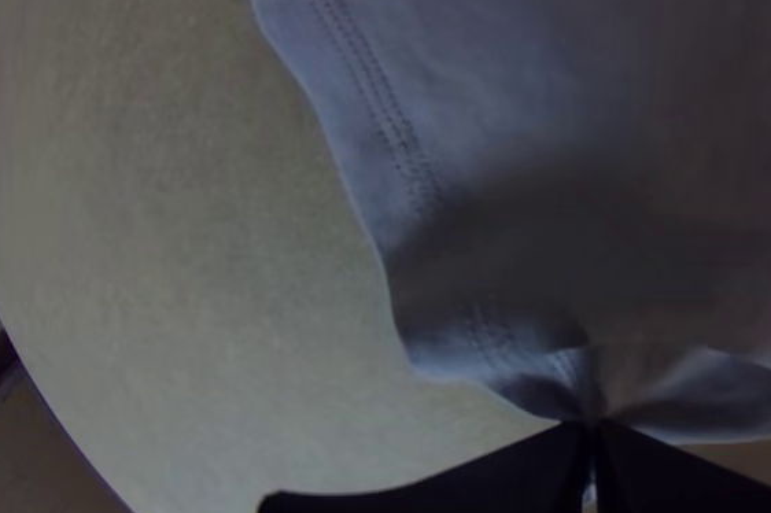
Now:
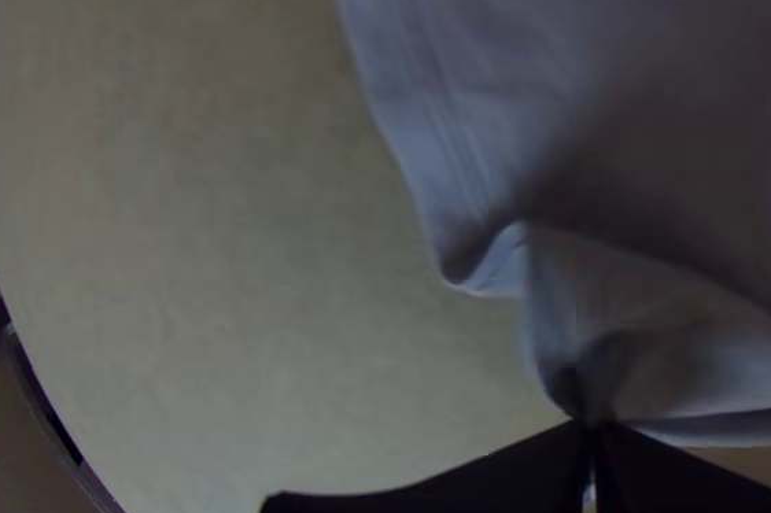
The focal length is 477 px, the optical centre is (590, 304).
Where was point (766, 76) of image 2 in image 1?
out of view
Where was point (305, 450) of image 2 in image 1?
[266, 428]
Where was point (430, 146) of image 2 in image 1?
[331, 57]
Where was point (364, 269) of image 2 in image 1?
[285, 214]
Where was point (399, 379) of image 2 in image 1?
[340, 338]
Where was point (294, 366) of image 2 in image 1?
[238, 336]
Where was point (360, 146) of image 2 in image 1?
[267, 77]
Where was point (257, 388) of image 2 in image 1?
[210, 365]
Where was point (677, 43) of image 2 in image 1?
out of view
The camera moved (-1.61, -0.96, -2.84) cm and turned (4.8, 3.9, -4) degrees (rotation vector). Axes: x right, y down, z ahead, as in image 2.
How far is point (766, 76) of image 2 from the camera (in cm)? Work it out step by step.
Same point in image 1: out of view, so can't triangulate
Estimated depth ≈ 10.5 cm
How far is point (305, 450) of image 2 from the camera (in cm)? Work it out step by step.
Same point in image 1: (266, 428)
Lens distortion: too large to triangulate
Estimated depth ≈ 14.6 cm
